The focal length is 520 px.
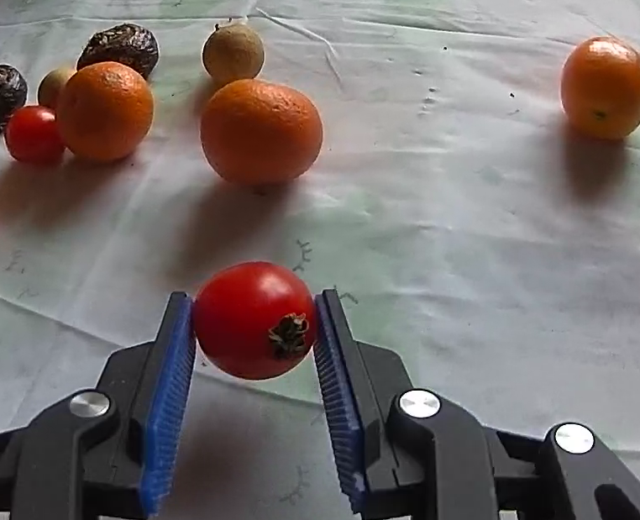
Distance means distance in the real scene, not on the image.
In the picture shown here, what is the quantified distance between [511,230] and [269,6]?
0.569 ft

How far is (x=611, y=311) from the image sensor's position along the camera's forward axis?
0.14 metres

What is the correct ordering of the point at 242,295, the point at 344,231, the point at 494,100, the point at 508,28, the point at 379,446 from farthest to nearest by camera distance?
1. the point at 508,28
2. the point at 494,100
3. the point at 344,231
4. the point at 242,295
5. the point at 379,446

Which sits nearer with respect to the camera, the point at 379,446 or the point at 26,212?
the point at 379,446

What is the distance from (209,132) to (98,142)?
0.05 metres

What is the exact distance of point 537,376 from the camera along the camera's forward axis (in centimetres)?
13.1

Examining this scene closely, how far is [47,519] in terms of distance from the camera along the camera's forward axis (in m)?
0.05

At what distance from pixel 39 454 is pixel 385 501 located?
0.162 ft

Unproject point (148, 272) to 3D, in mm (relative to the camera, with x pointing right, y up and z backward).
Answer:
(-55, -5, -162)

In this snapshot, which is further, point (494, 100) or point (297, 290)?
point (494, 100)

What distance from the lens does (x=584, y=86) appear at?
0.16 meters

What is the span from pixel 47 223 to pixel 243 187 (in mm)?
77

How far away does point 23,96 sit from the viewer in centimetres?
21.4

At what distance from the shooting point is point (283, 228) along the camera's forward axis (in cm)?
16.6

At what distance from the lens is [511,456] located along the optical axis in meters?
0.08

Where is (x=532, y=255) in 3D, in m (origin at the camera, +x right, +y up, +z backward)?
(0.066, -0.001, -0.152)

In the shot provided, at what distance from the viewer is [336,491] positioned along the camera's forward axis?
0.394ft
